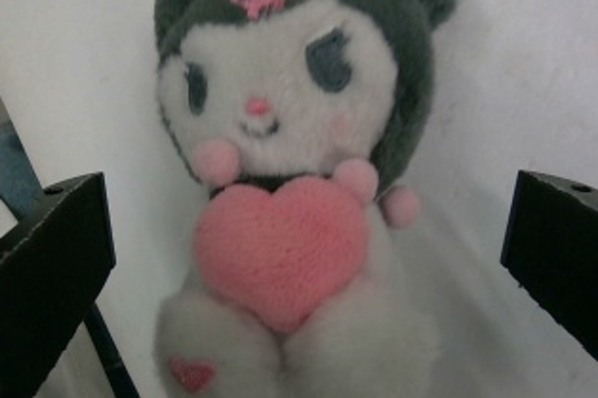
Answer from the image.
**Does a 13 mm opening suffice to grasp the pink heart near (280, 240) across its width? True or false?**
False.

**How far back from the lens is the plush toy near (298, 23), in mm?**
79 mm.

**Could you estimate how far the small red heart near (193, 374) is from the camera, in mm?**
72 mm.

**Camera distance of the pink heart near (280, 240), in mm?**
70 mm.

